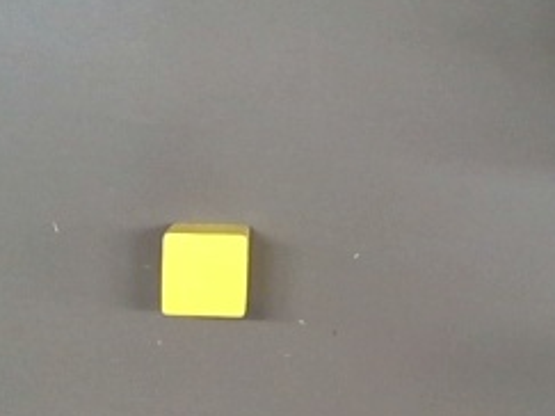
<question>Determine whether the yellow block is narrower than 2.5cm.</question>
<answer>No</answer>
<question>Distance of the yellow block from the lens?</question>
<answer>Around 51.6cm</answer>
